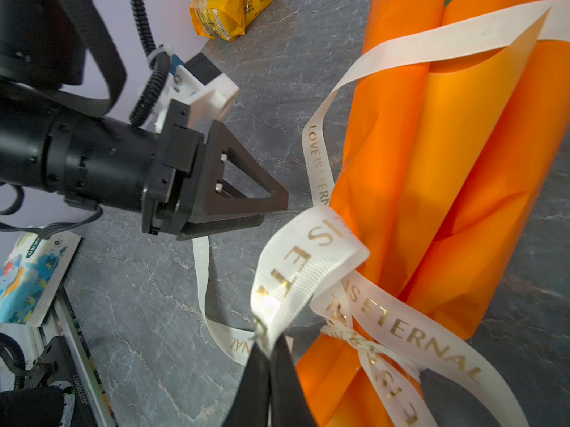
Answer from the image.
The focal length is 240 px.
(1) The spot at pixel <39, 59> closer than 80 millimetres to the lens?
Solution: no
(2) Which of the spot at pixel <260, 344> or the spot at pixel <280, 118> is the shorter distance from the camera?
Solution: the spot at pixel <260, 344>
(3) Judging from the image, how far is the spot at pixel <442, 399> from the spot at pixel <280, 118>? [millimeters]
Solution: ~301 millimetres
(4) How far into the scene is the spot at pixel <108, 333>, counting from the camera? [millimeters]
Solution: ~304 millimetres
(5) how far the spot at pixel <260, 344> from the spot at pixel <408, 242>
[millimeters]
Solution: ~107 millimetres
